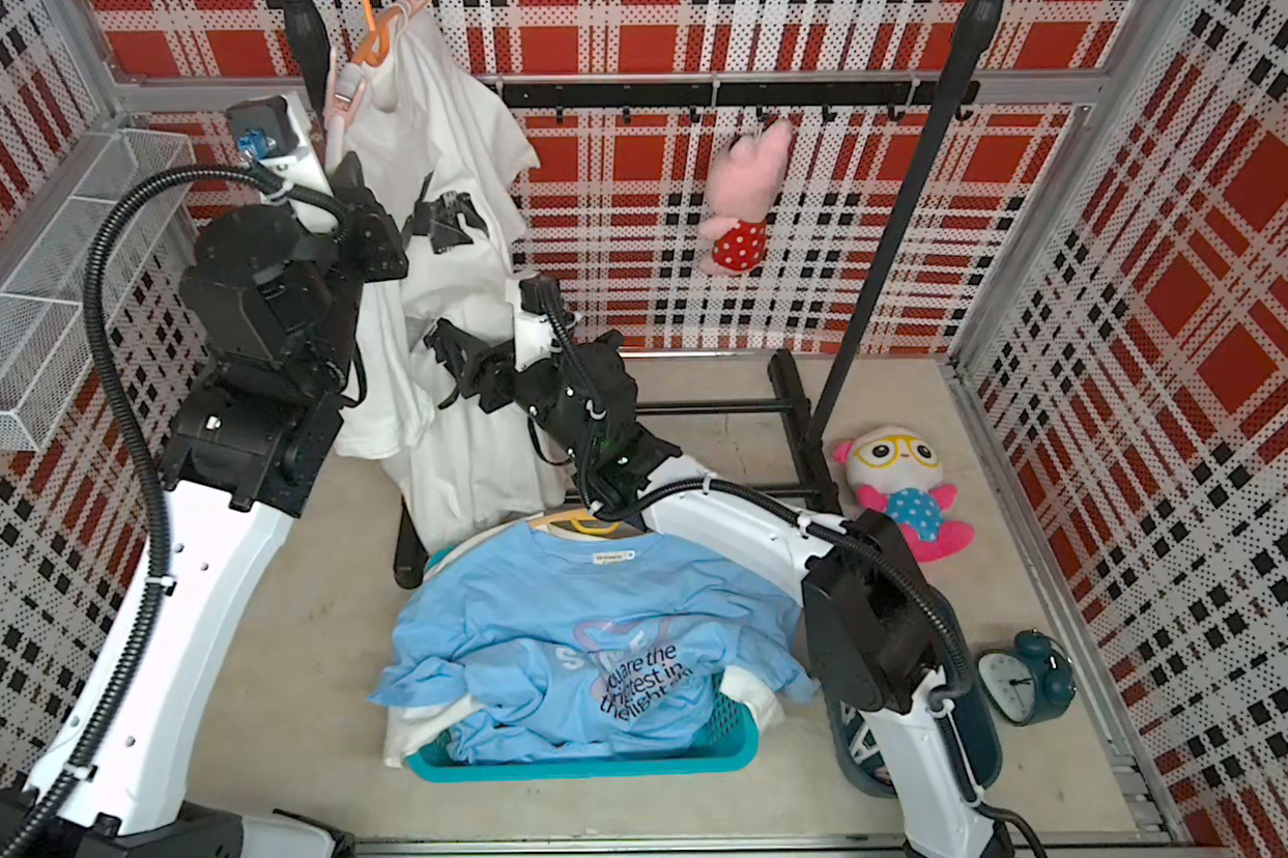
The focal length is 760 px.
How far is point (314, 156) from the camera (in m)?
0.489
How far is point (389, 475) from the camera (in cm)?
91.0
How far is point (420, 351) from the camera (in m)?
0.810
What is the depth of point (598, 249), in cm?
114.2
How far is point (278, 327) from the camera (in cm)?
43.3
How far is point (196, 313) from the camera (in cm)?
41.0
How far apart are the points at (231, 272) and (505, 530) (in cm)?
53.6
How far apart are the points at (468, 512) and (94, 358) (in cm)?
54.1
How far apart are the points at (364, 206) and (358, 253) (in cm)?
3.3
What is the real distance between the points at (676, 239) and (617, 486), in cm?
56.1
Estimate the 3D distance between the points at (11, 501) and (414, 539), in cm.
42.3
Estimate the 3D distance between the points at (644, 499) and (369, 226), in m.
0.319
